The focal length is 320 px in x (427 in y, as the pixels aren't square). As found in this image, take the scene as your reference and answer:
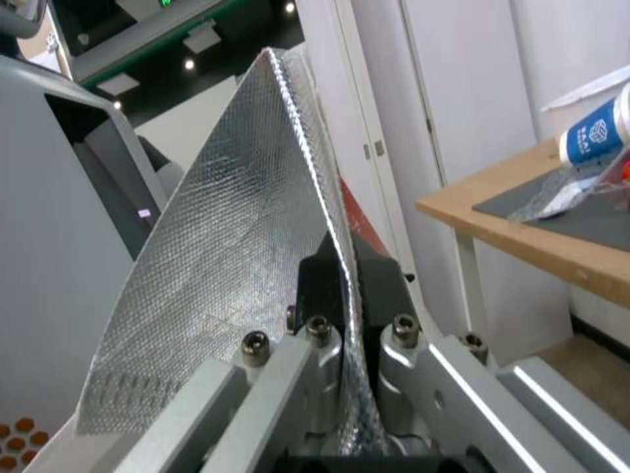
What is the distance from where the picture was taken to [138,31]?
10.765 feet

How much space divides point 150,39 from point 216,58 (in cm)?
90.7

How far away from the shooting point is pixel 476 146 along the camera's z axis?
1.267m

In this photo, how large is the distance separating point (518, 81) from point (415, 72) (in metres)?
0.404

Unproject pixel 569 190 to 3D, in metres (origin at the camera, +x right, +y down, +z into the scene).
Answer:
(0.374, -0.052, 0.467)

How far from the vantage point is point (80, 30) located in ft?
10.331

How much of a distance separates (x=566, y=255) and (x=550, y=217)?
116 mm

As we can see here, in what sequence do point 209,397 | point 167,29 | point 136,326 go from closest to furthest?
point 209,397
point 136,326
point 167,29

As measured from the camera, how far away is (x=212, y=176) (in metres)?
0.167

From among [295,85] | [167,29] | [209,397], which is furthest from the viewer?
[167,29]

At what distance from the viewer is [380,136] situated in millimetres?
1180

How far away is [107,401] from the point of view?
0.520 ft

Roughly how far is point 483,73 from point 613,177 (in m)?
0.969

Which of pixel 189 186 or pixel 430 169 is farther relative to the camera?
pixel 430 169

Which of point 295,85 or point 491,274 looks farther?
point 491,274

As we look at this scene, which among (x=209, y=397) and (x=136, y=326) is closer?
(x=209, y=397)

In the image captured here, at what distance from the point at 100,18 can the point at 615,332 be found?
4315 mm

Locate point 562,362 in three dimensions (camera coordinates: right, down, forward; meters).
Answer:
(0.993, 0.380, 1.278)

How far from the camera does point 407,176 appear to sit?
52.23 inches

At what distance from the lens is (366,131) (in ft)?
3.817

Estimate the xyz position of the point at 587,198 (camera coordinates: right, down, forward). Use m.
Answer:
(0.324, -0.036, 0.379)

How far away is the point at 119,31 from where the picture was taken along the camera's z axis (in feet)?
10.675

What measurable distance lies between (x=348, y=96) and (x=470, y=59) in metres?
0.490
